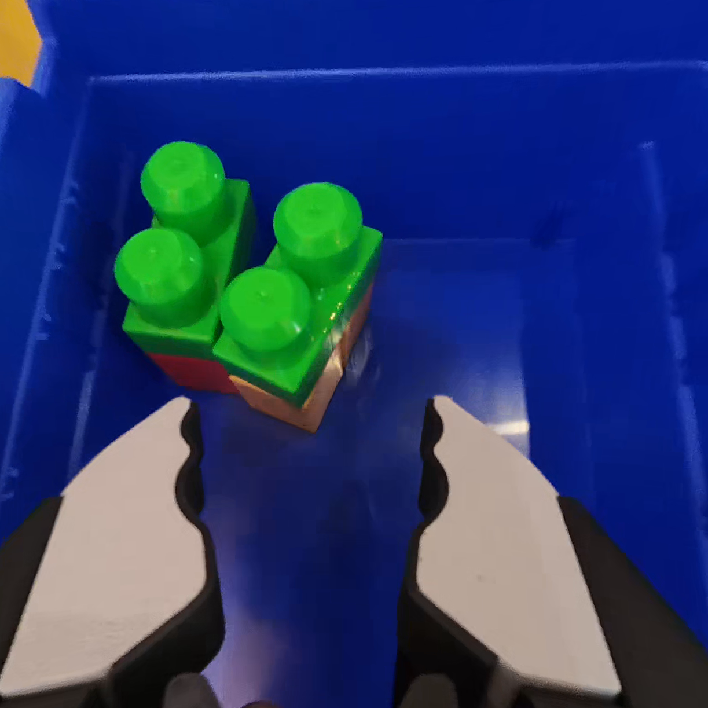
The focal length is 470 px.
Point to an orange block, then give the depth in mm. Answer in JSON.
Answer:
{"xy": [303, 402], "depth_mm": 157}

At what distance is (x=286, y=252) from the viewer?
14.9 centimetres

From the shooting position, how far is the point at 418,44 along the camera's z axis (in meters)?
0.167

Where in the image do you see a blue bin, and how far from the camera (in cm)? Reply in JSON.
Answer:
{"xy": [513, 29], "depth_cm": 16.4}

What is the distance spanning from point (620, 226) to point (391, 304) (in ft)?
0.307

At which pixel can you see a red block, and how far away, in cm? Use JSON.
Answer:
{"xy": [191, 371], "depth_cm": 18.2}

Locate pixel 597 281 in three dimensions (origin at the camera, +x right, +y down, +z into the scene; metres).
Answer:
(0.100, -0.027, 0.213)

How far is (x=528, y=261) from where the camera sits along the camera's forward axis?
0.769ft

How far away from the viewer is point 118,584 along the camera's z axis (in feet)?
0.211

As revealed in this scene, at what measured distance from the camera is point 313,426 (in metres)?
0.192

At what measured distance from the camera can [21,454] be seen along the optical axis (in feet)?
0.398

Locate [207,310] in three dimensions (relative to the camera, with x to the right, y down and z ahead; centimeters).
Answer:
(-4.9, -1.3, 15.4)

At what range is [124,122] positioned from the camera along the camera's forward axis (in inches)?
7.18

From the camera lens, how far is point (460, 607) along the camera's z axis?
0.065 meters
